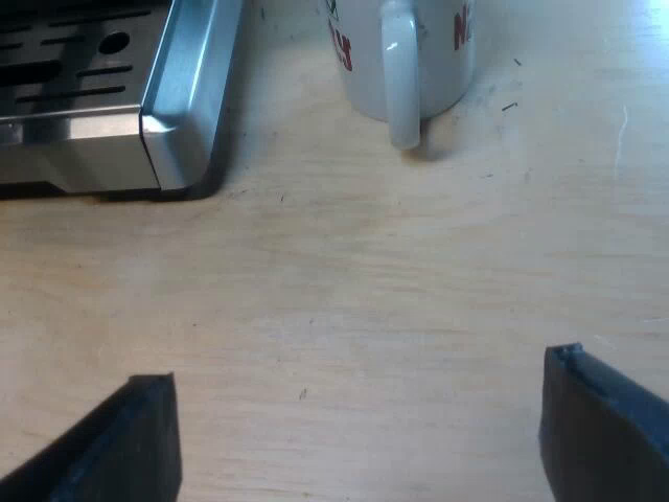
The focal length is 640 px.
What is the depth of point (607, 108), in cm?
35.8
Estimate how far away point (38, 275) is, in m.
0.361
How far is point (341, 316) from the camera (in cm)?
31.6
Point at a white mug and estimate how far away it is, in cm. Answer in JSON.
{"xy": [405, 51], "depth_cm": 30.2}
